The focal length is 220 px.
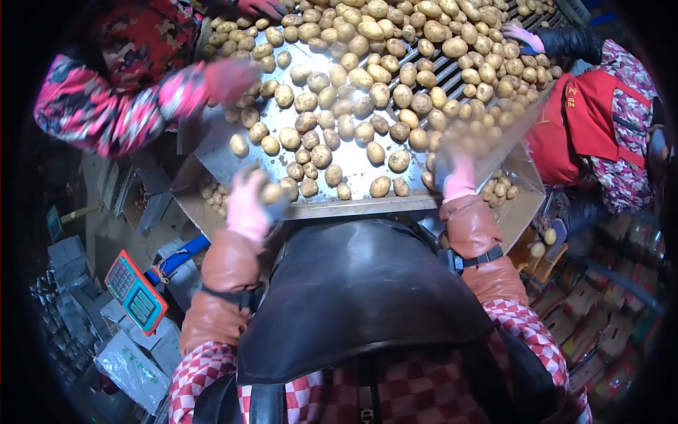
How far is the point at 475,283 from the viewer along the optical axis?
0.335 metres

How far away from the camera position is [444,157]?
433 mm

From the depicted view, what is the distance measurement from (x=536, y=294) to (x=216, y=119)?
2394 mm

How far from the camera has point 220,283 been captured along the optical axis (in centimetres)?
29.7

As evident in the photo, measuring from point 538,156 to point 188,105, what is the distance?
954mm

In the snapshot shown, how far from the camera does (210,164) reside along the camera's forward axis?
50.8cm

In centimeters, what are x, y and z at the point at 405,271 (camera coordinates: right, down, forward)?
(6.0, 6.8, 23.9)

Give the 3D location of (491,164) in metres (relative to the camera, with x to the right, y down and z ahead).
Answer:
(0.361, -0.125, 0.478)

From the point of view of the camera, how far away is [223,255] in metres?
0.310

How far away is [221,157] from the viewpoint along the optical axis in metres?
0.505

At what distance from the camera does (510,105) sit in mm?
451

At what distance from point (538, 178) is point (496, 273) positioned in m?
0.475

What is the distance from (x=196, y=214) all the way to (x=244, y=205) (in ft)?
1.693

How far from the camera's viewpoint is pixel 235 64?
0.303 meters

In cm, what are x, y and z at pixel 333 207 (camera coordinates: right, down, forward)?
(-4.5, -1.0, 49.2)

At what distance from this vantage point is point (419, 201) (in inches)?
19.52

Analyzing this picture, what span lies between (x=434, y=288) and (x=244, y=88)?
476 millimetres
